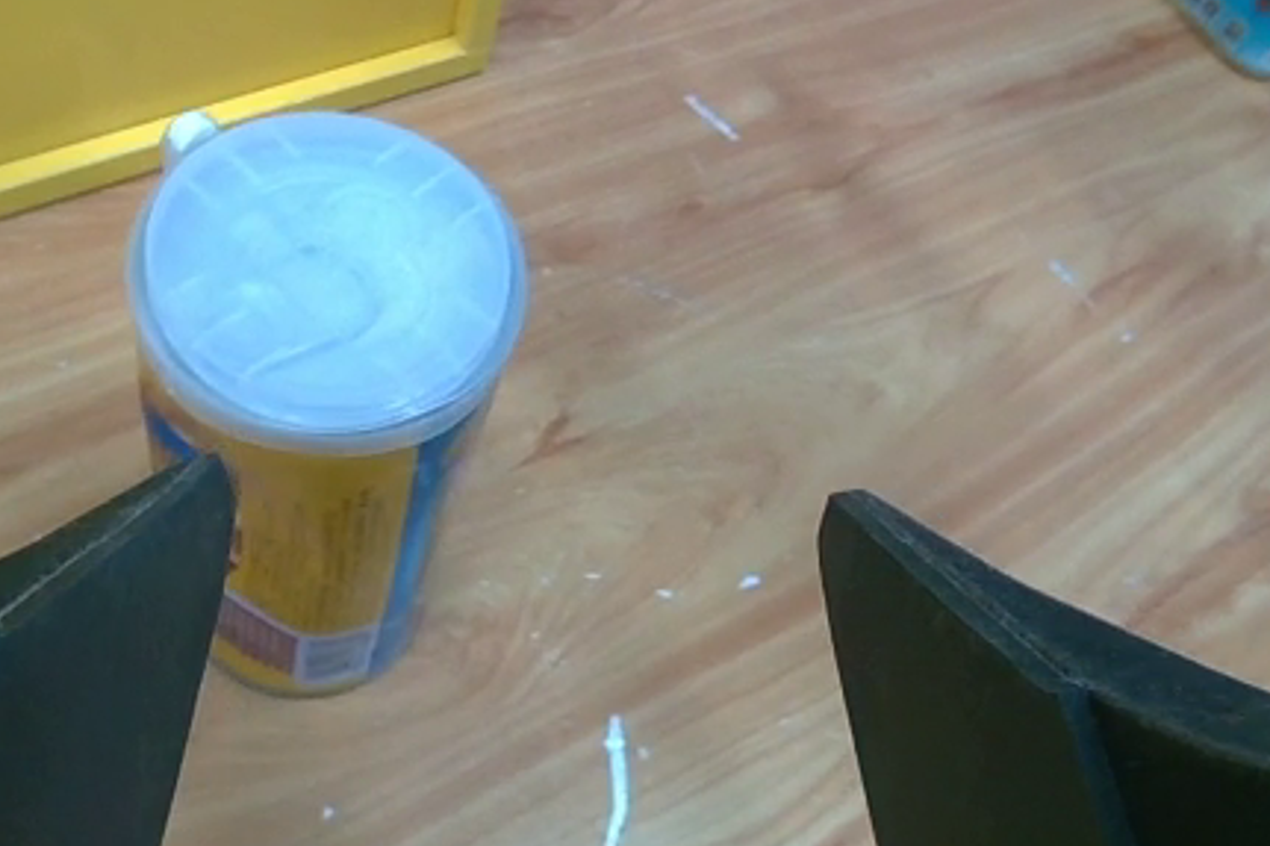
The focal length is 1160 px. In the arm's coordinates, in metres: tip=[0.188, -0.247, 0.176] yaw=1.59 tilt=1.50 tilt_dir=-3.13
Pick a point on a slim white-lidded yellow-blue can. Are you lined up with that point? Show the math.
Slim white-lidded yellow-blue can: pixel (325, 266)
Going straight down, the gripper lands at: (394, 825)
Error right in the picture ≈ -0.031 m
Error up in the picture ≈ 0.051 m
Picture right, in the arm's axes = (cos(yaw), sin(yaw)) = (cos(1.59), sin(1.59)) = (-0.019, 1.000)
Picture up, in the arm's axes = (-sin(yaw), cos(yaw)) = (-1.000, -0.019)
Move = error right × picture right + error up × picture up = -0.031 × (-0.019, 1.000) + 0.051 × (-1.000, -0.019) = (-0.050, -0.032) m
Goal = tip + move = (0.188, -0.247) + (-0.050, -0.032) = (0.138, -0.279) m
Distance to move = √((-0.050)² + (-0.032)²) = 0.059 m
Lined up (within 0.02 m)? 0.059 ≥ 0.02, so no
